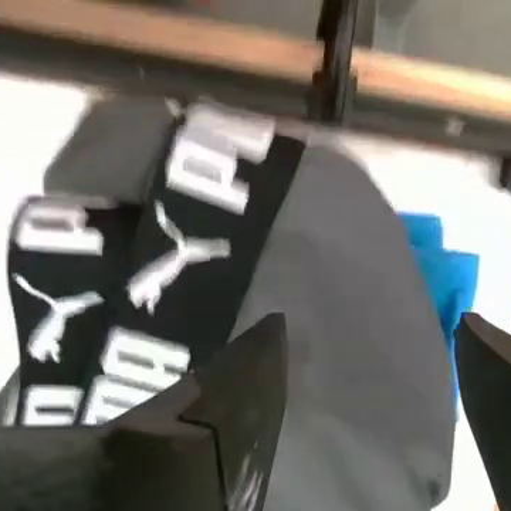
[request] How far ahead of the fingertips is the grey cloth located at [369, 321], measured along the gripper's pointing direction? In metres, please. Roughly is fine.
[reply] 0.07m
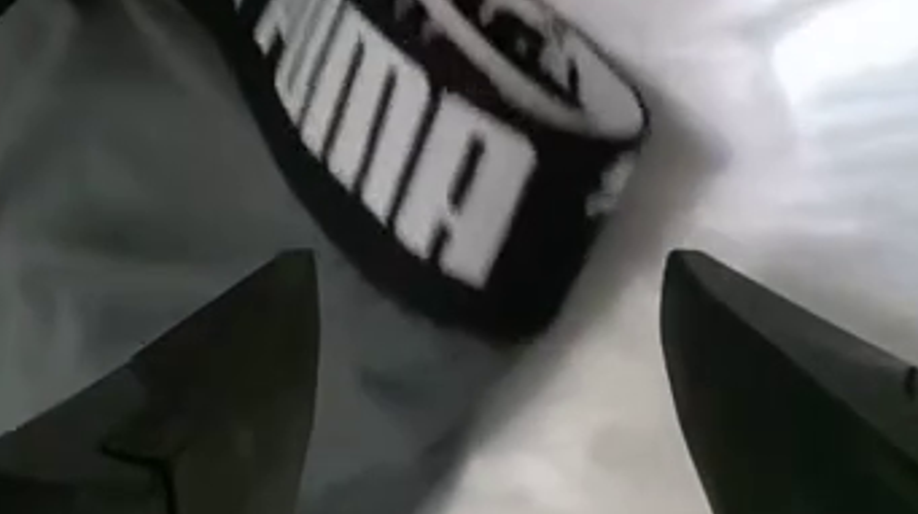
[request] How far ahead of the fingertips is the black-and-white lettered waistband, measured along the gripper's pointing direction? In metres, please. Roughly is fine.
[reply] 0.03m
